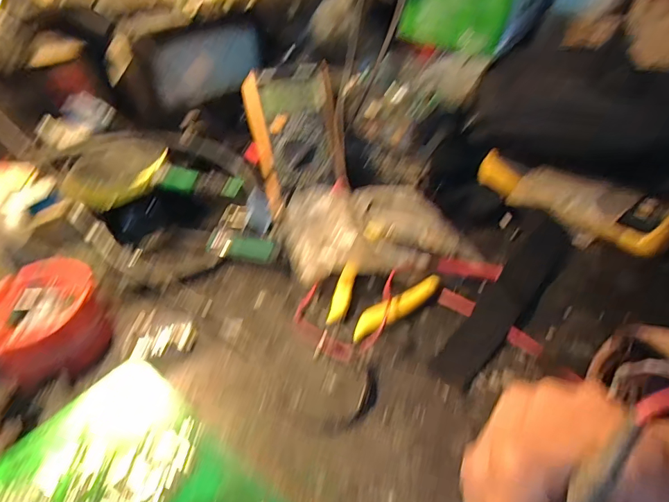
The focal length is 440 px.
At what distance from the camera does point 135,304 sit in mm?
378

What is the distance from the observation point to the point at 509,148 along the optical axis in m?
0.450

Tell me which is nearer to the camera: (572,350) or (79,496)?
(79,496)

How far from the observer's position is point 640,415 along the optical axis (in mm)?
142

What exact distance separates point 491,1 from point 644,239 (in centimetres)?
30.0

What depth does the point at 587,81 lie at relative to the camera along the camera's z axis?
0.490m

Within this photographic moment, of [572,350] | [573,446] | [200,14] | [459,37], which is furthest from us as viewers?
[459,37]

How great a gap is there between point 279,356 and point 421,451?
0.408ft

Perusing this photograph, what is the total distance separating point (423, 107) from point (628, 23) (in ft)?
0.804

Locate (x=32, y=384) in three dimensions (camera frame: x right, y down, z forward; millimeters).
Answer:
(-217, 96, 307)

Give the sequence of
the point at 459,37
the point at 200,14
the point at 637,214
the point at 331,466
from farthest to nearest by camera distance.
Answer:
the point at 459,37, the point at 200,14, the point at 637,214, the point at 331,466

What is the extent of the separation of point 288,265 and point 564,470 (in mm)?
304

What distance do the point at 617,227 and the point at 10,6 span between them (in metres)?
0.607

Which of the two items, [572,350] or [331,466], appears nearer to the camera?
[331,466]

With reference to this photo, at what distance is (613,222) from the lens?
0.422 meters

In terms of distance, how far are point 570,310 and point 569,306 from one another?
1.2 centimetres

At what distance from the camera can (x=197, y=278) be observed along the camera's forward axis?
1.336 ft

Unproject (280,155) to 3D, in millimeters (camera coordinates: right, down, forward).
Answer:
(-57, -101, 459)

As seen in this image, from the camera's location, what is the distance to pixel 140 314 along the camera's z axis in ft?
1.211

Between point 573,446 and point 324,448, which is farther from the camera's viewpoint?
point 324,448

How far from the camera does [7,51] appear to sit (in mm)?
428

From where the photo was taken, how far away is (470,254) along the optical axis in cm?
40.3

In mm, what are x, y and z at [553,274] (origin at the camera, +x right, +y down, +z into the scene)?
(203, 22, 411)
